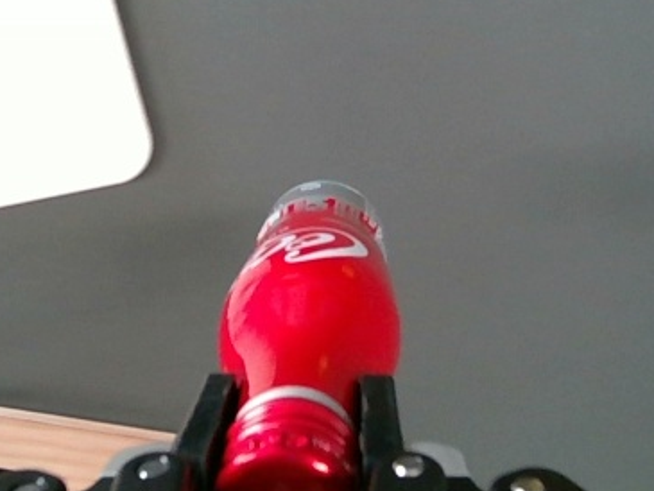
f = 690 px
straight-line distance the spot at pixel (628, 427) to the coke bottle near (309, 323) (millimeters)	566
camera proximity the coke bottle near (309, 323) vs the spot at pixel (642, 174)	coke bottle near (309, 323)
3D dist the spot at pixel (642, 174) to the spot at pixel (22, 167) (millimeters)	497
